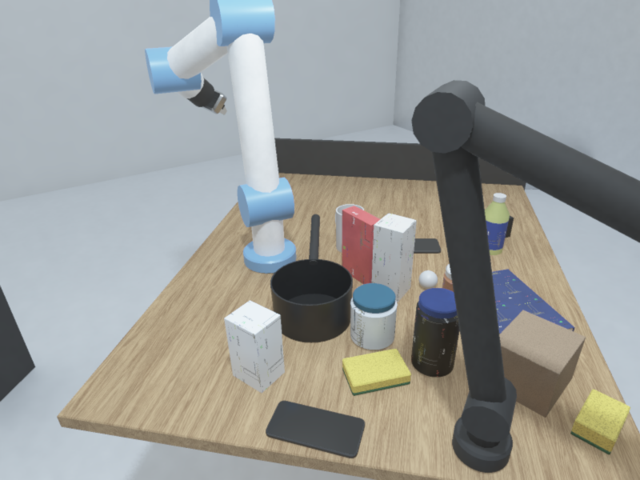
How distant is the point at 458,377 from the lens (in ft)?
2.749

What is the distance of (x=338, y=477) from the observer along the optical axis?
1463 millimetres

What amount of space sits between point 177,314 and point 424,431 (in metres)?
0.573

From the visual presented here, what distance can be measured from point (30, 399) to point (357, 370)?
1552 millimetres

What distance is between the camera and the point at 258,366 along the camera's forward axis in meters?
0.783

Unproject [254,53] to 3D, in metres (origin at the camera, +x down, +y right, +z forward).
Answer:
(-0.392, -0.139, 0.972)

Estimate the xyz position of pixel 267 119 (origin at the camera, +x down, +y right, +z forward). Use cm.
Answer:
(-26.8, -11.7, 103.1)

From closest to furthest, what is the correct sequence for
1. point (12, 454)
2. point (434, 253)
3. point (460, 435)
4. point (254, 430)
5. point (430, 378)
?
point (460, 435), point (254, 430), point (430, 378), point (434, 253), point (12, 454)

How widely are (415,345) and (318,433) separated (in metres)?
0.231

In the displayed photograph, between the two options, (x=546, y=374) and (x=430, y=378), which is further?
(x=430, y=378)

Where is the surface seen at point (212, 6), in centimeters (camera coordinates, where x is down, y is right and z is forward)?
(-48.5, -22.3, 96.0)

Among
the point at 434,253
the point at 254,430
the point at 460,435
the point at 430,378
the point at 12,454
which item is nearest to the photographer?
the point at 460,435

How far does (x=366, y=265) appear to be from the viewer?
106.6 cm

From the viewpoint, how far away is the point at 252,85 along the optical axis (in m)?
0.991

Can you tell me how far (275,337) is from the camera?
799 millimetres

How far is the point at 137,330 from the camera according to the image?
0.970 metres

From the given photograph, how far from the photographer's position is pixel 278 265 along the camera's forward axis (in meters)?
1.142

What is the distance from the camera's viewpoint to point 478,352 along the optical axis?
601mm

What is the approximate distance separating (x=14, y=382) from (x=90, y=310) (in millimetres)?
497

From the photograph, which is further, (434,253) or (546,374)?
(434,253)

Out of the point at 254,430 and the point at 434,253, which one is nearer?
the point at 254,430

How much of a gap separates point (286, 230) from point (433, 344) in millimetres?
661

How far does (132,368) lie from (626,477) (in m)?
0.827
